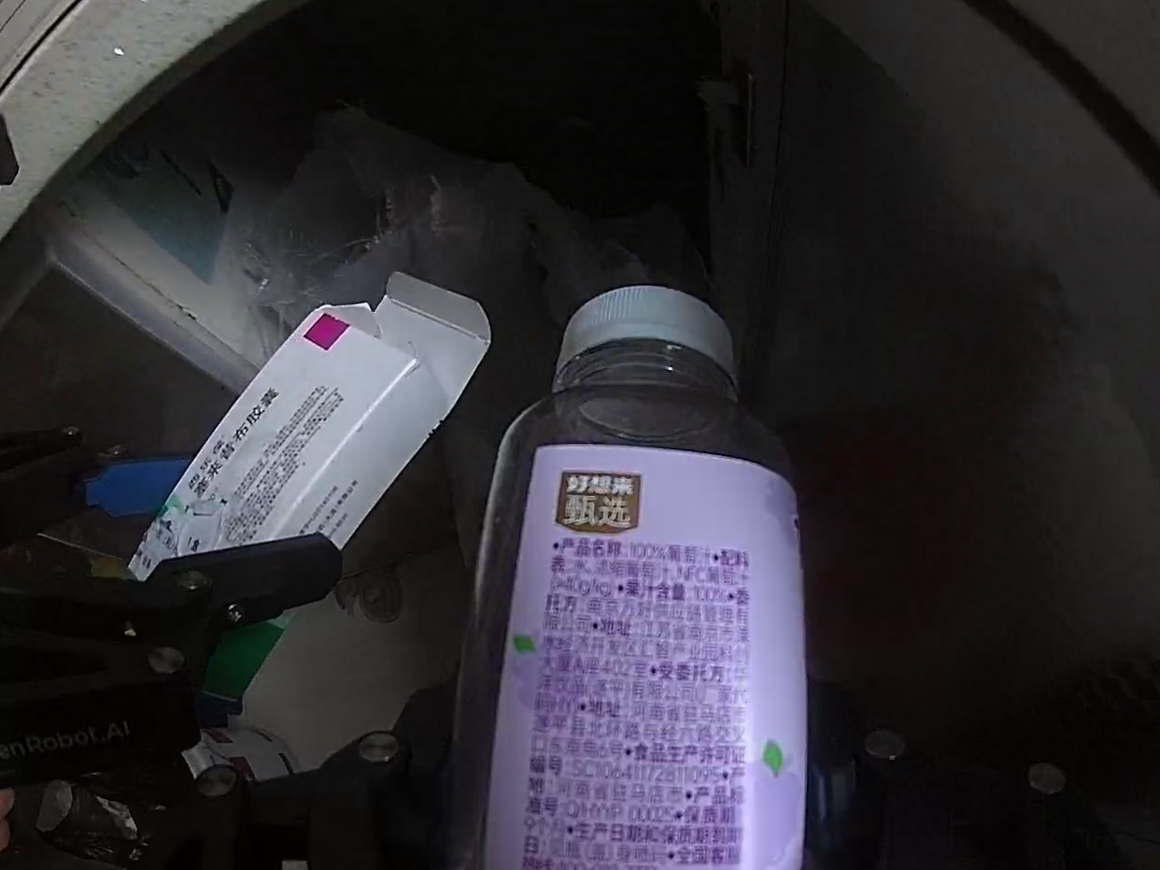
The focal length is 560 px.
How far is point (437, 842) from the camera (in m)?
0.067
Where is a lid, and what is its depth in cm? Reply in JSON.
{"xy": [634, 313], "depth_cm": 12.1}
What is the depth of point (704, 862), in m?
0.062
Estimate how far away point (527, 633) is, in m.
0.077
